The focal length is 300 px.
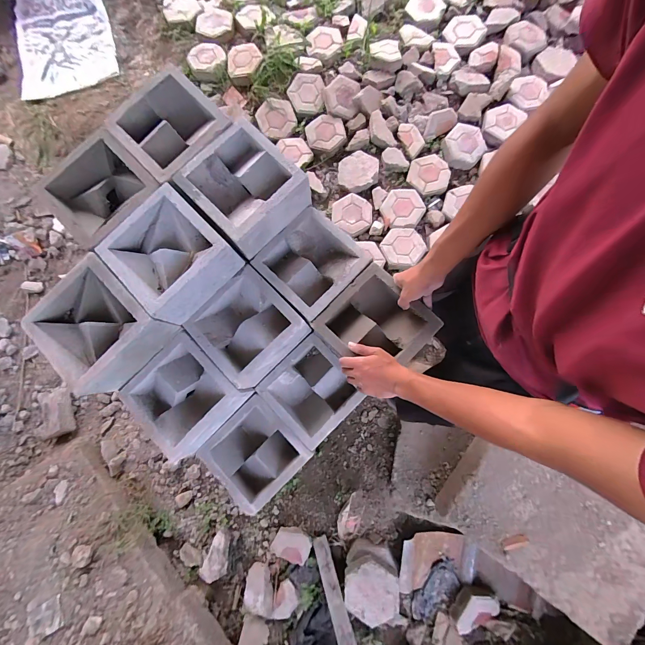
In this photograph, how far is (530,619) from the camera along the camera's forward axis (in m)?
1.143

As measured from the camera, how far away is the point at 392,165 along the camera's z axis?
1.528 metres

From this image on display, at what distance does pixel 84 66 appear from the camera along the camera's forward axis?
1598 mm

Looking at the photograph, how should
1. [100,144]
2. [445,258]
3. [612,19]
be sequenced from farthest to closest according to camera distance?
[100,144], [445,258], [612,19]

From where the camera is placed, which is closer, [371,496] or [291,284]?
[291,284]

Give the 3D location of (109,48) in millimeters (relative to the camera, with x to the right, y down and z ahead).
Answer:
(-1168, -1504, 1637)

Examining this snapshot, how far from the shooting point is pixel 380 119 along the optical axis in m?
1.532

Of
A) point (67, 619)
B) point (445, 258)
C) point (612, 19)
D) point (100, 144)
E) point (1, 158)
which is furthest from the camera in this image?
point (1, 158)

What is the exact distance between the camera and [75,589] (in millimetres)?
998

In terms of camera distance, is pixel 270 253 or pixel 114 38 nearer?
pixel 270 253

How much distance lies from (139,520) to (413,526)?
1.083 meters

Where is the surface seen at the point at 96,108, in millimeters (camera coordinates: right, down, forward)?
(-1172, -1114, 1551)

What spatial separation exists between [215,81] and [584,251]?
1.896 metres

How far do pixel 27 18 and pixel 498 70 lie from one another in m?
2.522

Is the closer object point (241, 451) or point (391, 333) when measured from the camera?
point (391, 333)

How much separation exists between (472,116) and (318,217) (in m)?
1.421

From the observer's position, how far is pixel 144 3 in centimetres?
159.6

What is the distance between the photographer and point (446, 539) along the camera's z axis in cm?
119.6

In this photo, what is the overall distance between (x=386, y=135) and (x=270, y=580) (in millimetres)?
2098

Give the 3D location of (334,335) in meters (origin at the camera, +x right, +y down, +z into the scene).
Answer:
(0.027, 0.028, 0.646)

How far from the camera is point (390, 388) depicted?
573mm

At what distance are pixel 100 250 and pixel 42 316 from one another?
0.175 m

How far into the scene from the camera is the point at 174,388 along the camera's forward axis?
0.649 metres
